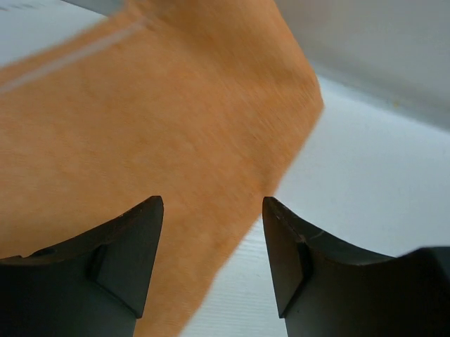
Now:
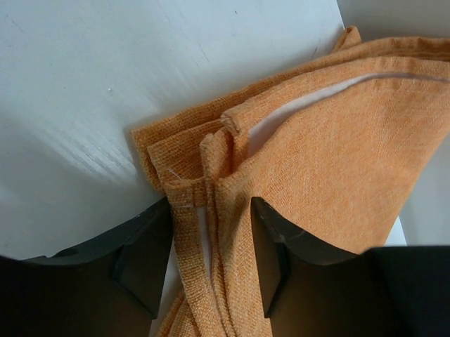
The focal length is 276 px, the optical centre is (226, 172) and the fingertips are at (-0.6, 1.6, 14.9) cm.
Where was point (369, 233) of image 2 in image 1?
[248, 172]
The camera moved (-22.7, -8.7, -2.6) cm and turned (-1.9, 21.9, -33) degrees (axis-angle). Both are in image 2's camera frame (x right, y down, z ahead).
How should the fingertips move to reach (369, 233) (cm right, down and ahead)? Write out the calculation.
In image 1: (248, 172)
Lens distortion: small
Corrected for the turn = (248, 172) rotated by (1.9, -21.9, 33) degrees = (145, 145)
Parallax in x = 145 - 369 = -224 px
Pixels from centre = 145 - 226 = -81 px
Depth = (focal length * move right - pixels from centre * move ahead) / parallax = (276 * (-22.7) - (-81) * (-2.6)) / (-224) = (-6265.2 - 210.6) / (-224) = -6475.8 / (-224) = 28.9 cm
Right of the camera: about 15.1 cm
Down from the camera: about 6.5 cm
Offset = (right, down, depth) - fingertips = (15.1, 6.5, 28.9) - (-0.6, 1.6, 14.9) = (15.7, 4.9, 14.0) cm
Is that point where the fingertips would close? no
